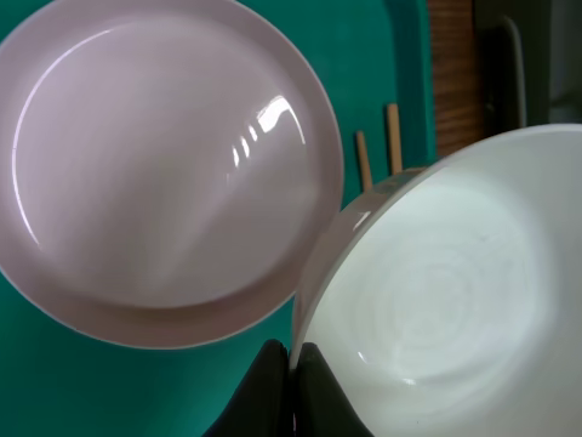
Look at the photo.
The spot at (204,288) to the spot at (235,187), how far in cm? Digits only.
6.0

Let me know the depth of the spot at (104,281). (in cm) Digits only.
21.4

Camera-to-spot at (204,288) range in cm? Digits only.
22.5

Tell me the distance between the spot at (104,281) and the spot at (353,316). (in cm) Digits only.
15.0

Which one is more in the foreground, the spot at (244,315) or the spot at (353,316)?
spot at (353,316)

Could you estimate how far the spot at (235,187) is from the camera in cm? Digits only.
22.2

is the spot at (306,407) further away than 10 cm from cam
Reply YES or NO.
NO

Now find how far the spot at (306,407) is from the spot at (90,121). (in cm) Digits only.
19.2

